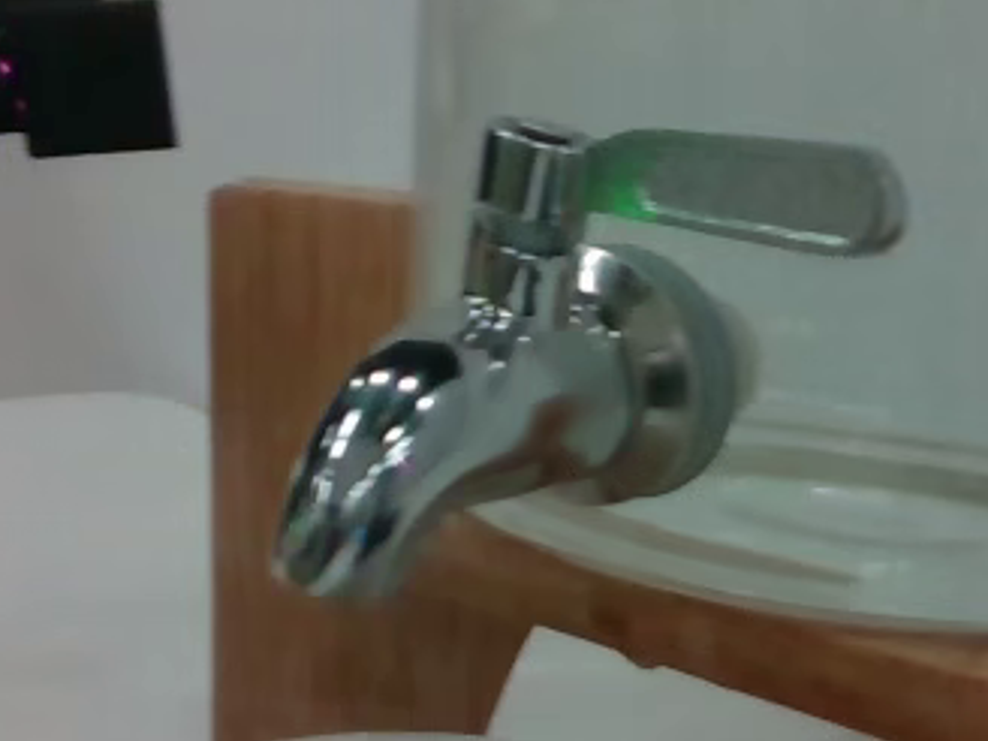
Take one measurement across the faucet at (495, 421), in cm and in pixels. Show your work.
Physical size ≈ 6.6 cm
Endpoints: (351, 595), (732, 137)
Apparent size = √((732 - 351)² + (595 - 137)²) = 596 px
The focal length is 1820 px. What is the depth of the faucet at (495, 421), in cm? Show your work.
Distance = focal length · physical size / apparent size = 1820 · 6.6 / 596 = 20.2 cm
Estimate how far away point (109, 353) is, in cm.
75.2
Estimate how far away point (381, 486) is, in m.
0.203
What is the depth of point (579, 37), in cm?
23.5
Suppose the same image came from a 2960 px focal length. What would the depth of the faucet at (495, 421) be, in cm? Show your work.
Distance = focal length · physical size / apparent size = 2960 · 6.6 / 596 = 32.8 cm
